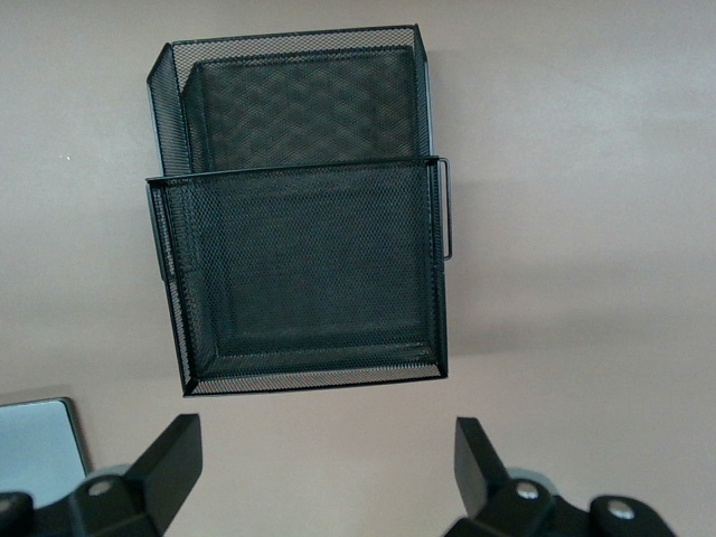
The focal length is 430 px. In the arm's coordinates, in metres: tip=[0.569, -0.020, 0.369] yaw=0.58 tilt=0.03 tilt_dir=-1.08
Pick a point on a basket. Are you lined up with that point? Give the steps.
Basket: pixel (297, 201)
Going straight down, the gripper lands at: (349, 274)
Error right in the picture ≈ -0.061 m
Error up in the picture ≈ 0.087 m
Picture right, in the arm's axes = (cos(yaw), sin(yaw)) = (cos(0.58), sin(0.58)) = (0.836, 0.548)
Picture up, in the arm's axes = (-sin(yaw), cos(yaw)) = (-0.548, 0.836)
Move = error right * picture right + error up * picture up = -0.061 * (0.836, 0.548) + 0.087 * (-0.548, 0.836) = (-0.099, 0.039) m
Target = tip + move = (0.569, -0.020) + (-0.099, 0.039) = (0.470, 0.019) m
Distance to move = sqrt((-0.099)^2 + 0.039^2) = 0.106 m
Lined up (within 0.02 m)? 0.106 >= 0.02, so no
